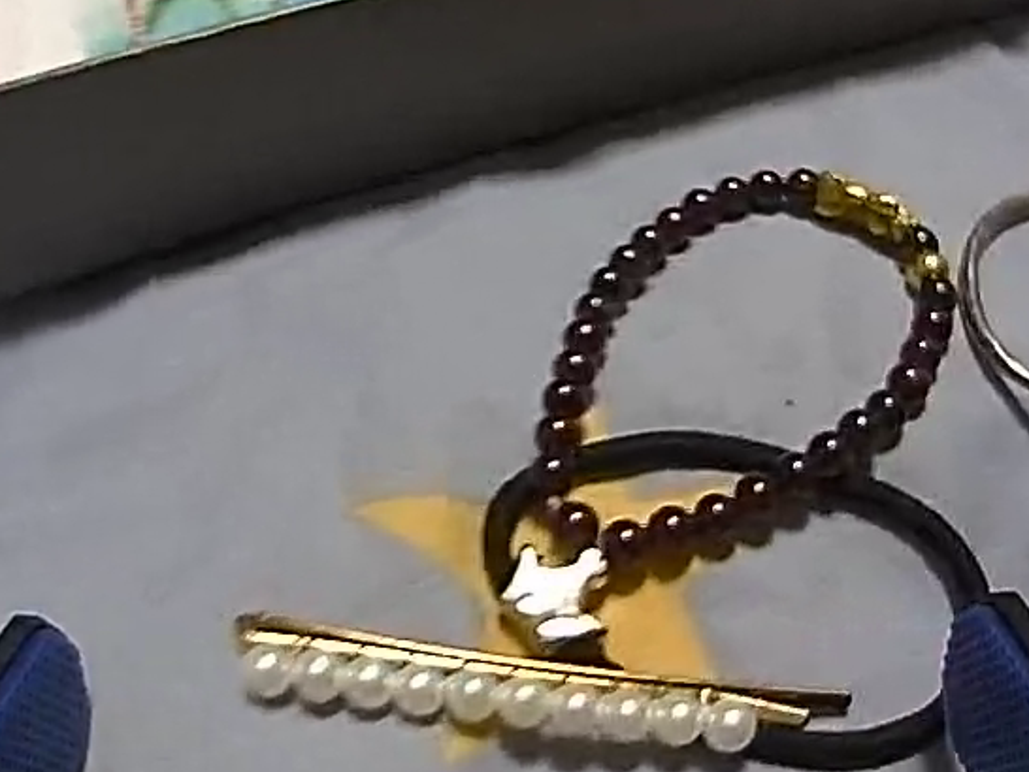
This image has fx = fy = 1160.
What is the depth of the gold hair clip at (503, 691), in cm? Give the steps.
True size ≈ 5.7 cm
Endpoints: (244, 655), (760, 727)
Apparent size = √((760 − 244)² + (727 − 655)²) = 521 px
Depth = focal length × true size ÷ apparent size = 1160 × 5.7 ÷ 521 = 12.7 cm
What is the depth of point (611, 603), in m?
0.132
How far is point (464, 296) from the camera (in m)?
0.163
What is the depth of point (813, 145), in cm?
18.4
